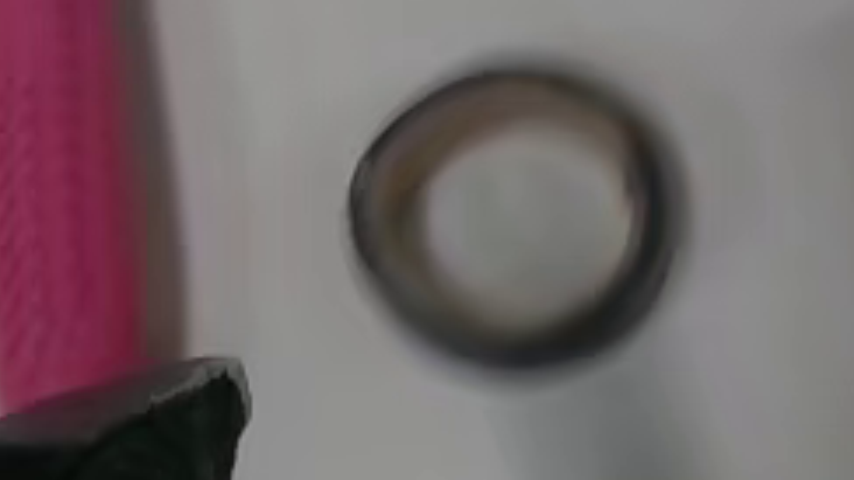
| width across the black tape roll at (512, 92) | 4.4 cm |
